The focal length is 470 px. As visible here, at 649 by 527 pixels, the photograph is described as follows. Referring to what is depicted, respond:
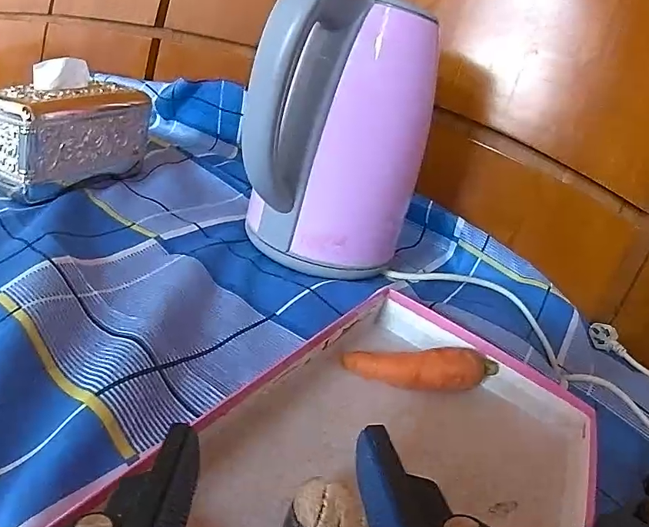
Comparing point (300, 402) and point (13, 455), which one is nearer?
point (13, 455)

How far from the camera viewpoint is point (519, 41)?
1.550ft

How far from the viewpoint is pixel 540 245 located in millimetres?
525

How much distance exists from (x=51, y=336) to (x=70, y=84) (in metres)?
0.311

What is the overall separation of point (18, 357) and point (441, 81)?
518mm

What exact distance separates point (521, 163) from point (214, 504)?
0.487 meters

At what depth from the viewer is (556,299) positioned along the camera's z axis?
1.631 ft

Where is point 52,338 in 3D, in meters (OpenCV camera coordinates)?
(-0.154, 0.040, 0.234)

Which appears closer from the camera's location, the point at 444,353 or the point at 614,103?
the point at 444,353

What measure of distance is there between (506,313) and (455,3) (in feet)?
1.196

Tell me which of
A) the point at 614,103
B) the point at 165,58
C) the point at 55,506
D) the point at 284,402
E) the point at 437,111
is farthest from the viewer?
the point at 165,58

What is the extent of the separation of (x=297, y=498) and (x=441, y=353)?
162mm

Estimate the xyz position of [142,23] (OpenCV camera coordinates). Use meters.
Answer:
(-0.302, -0.428, 0.705)

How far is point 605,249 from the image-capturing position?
48.8 cm

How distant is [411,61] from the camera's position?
0.346 meters

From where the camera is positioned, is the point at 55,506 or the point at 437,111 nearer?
the point at 55,506

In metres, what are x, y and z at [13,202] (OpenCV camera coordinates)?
(-0.294, -0.066, 0.380)

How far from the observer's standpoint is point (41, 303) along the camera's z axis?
25.0cm

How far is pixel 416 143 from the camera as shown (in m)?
0.388

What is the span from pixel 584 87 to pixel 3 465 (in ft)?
1.970

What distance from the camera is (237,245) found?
41.7 centimetres

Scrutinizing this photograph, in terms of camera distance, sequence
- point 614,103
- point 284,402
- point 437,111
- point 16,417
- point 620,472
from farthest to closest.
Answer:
point 437,111 > point 614,103 > point 620,472 > point 284,402 > point 16,417

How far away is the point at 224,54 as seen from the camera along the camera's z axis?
0.661 meters
